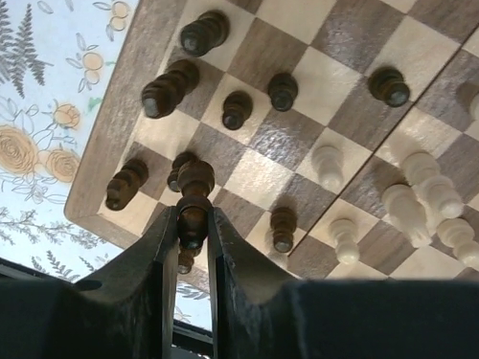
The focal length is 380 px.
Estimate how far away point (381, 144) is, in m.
0.193
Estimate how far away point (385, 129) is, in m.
0.190
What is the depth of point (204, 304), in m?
0.305
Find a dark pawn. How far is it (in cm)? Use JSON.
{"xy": [207, 32], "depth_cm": 14.7}
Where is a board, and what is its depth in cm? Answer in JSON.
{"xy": [335, 14], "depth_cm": 17.1}
